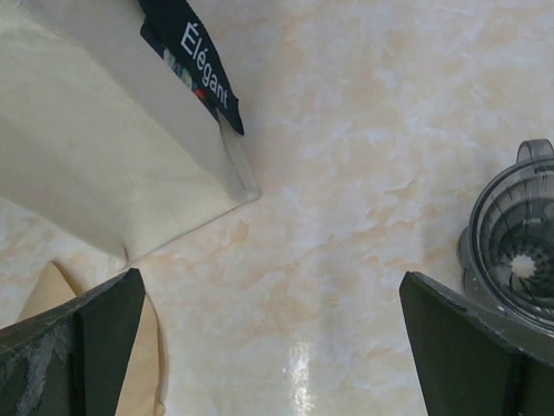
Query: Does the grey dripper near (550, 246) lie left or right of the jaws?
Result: My answer: right.
